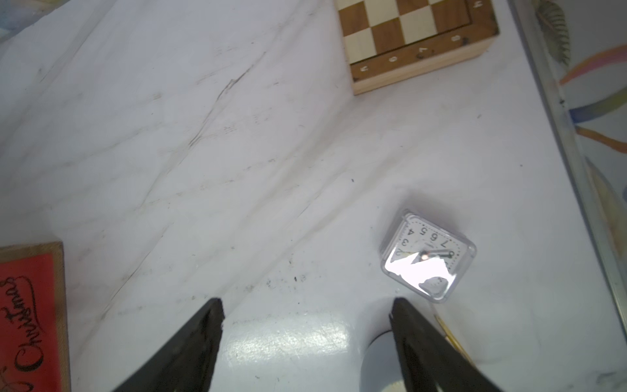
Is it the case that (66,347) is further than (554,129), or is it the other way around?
(66,347)

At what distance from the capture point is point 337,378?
228 mm

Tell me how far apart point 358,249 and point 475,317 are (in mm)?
119

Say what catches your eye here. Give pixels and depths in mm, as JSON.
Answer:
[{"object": "square alarm clock", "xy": [428, 255], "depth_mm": 188}]

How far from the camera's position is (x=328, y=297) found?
23.3cm

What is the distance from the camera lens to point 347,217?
23.1cm

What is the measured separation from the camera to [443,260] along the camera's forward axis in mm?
184

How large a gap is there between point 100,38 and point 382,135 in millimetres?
415

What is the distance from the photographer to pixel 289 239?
24.4 centimetres

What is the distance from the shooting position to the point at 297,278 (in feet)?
0.79

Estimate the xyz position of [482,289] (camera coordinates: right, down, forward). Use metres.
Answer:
(0.163, 0.088, 0.203)

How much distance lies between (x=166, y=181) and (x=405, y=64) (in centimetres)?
29.8

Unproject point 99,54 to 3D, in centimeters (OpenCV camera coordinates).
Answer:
(-29.8, -17.9, 31.4)

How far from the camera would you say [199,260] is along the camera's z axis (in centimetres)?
26.8

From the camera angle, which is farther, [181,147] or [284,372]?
[181,147]

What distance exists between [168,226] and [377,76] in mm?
290

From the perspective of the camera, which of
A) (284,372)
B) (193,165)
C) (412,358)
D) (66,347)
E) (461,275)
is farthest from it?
(66,347)

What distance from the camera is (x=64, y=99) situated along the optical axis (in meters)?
0.33
